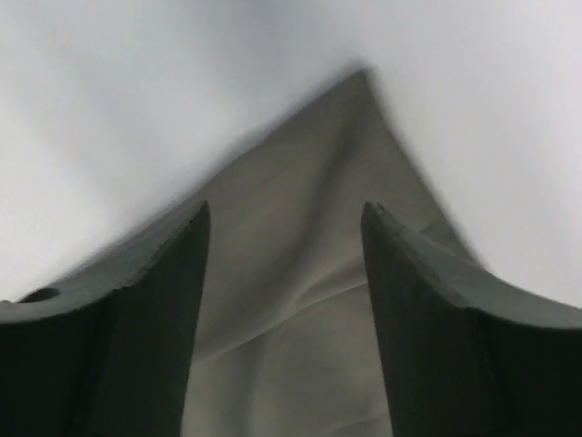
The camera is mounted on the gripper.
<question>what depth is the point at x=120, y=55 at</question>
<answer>0.240m</answer>
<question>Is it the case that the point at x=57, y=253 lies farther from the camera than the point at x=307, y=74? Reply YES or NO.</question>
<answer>YES</answer>
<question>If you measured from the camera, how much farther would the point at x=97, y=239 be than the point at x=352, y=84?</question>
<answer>0.046m</answer>
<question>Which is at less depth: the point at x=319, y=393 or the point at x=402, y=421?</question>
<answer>the point at x=402, y=421</answer>
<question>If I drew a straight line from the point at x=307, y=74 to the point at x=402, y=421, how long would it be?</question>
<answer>0.192m</answer>
